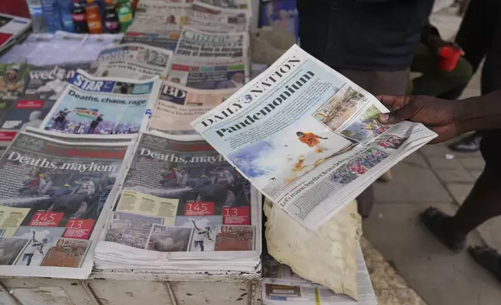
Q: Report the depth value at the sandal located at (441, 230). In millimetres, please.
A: 2378 mm
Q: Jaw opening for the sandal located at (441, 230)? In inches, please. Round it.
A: 4 in
